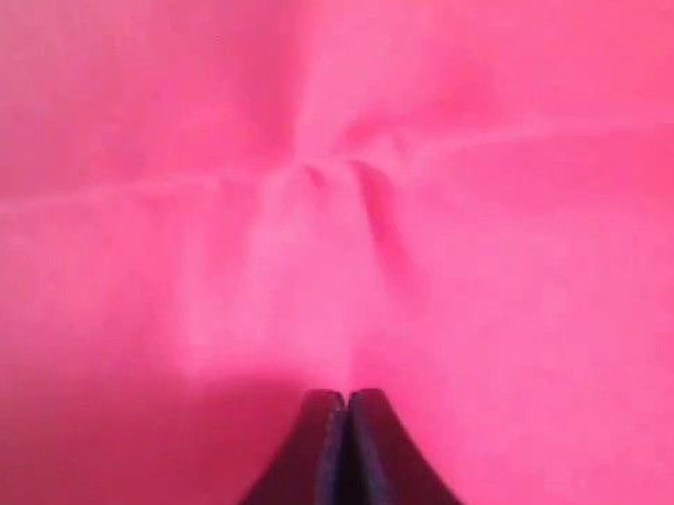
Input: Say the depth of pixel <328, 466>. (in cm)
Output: 9.0
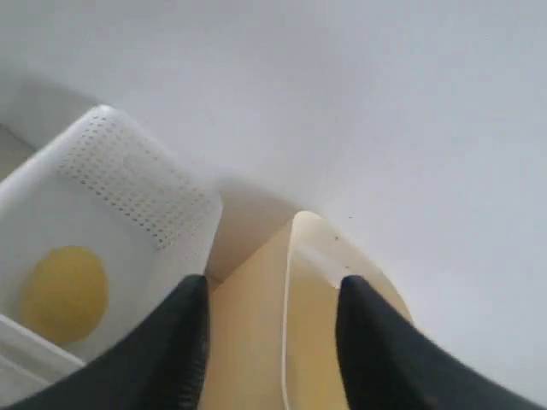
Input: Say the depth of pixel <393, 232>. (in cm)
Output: 42.8
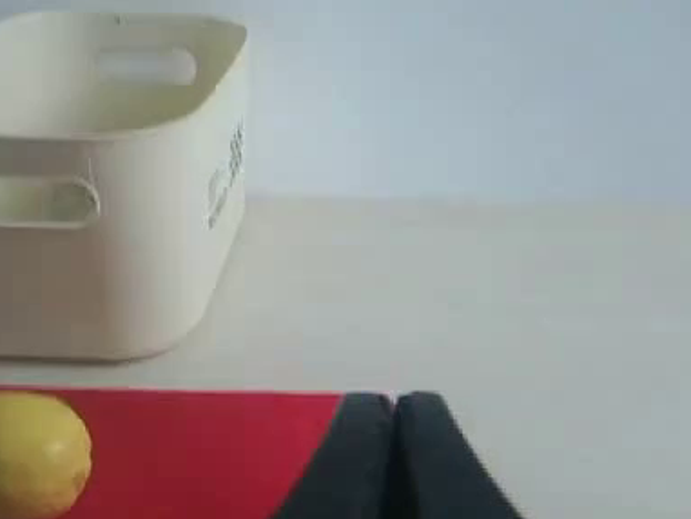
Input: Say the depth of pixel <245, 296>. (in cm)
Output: 59.1
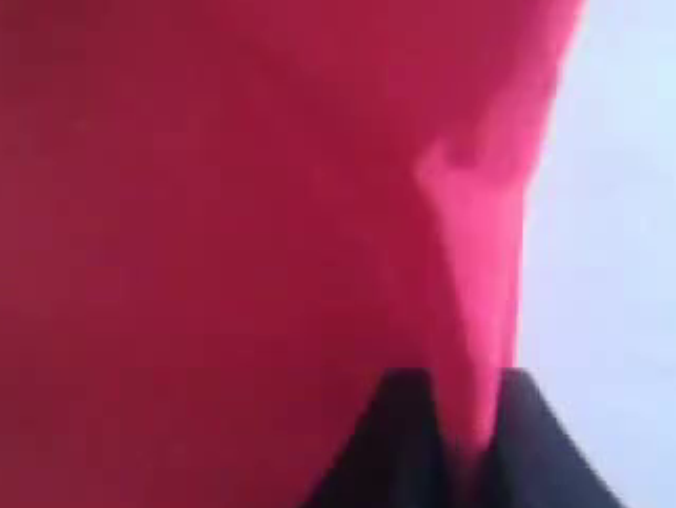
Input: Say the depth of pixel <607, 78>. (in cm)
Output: 18.7
